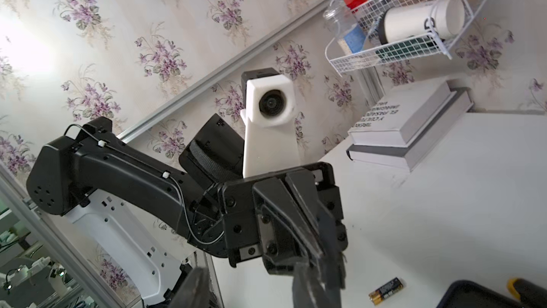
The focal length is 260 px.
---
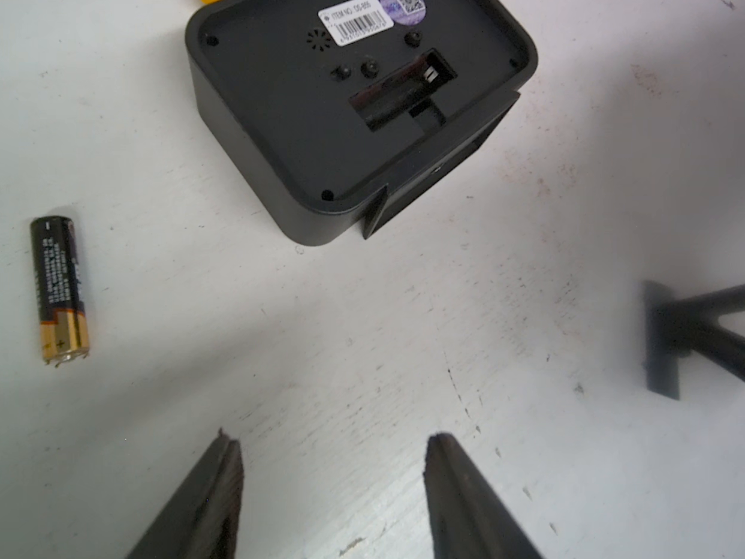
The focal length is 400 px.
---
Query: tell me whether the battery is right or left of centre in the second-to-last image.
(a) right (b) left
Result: (a)
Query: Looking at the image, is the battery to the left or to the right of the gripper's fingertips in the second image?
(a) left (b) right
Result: (a)
